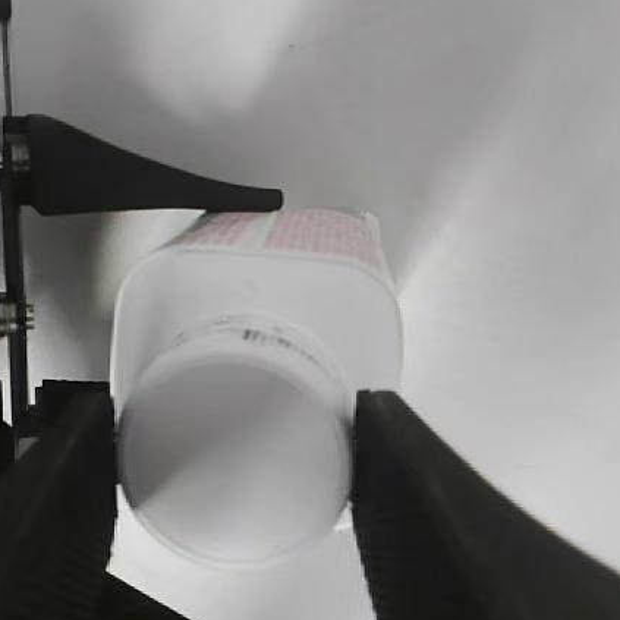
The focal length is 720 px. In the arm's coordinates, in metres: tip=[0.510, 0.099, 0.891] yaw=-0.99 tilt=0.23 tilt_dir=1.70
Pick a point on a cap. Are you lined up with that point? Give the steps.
Cap: at (233, 463)
Going straight down, the gripper lands at: (238, 446)
Offset right in the image ≈ 0.001 m
Offset up in the image ≈ 0.001 m
Image right, in the arm's axes = (cos(yaw), sin(yaw)) = (cos(-0.99), sin(-0.99)) = (0.549, -0.836)
Image up, in the arm's axes = (-sin(yaw), cos(yaw)) = (0.836, 0.549)
Move = offset right * image right + offset up * image up = 0.001 * (0.549, -0.836) + 0.001 * (0.836, 0.549) = (0.001, 0.000) m
New position = tip + move = (0.510, 0.099) + (0.001, 0.000) = (0.511, 0.099) m
Distance to move = sqrt(0.001^2 + 0.000^2) = 0.001 m
Lined up (within 0.02 m)? 0.001 < 0.02, so yes
